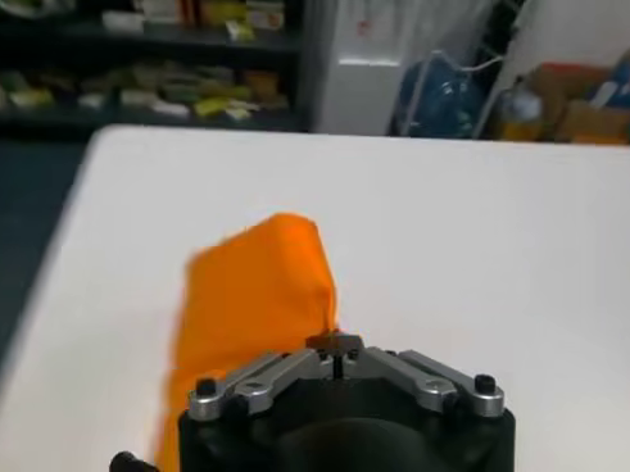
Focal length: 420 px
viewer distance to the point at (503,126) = 196 cm
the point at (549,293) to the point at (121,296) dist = 43 cm
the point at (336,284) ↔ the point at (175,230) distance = 18 cm
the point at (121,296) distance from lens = 38 cm
